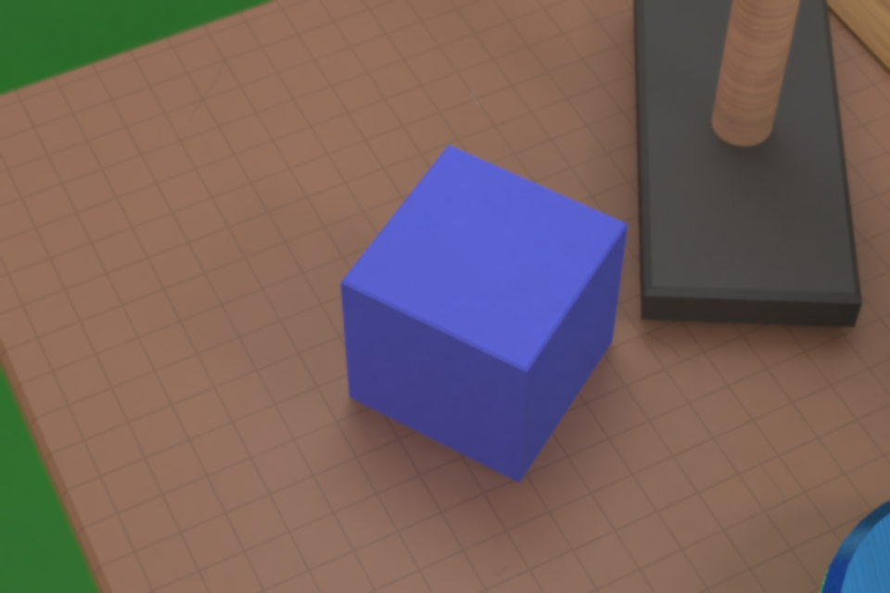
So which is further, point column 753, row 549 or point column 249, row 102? point column 249, row 102
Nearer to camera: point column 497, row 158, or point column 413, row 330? point column 413, row 330
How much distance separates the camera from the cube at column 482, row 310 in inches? 17.2
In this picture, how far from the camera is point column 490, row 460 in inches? 18.5
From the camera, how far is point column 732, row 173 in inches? 20.1
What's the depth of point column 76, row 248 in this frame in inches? 20.3
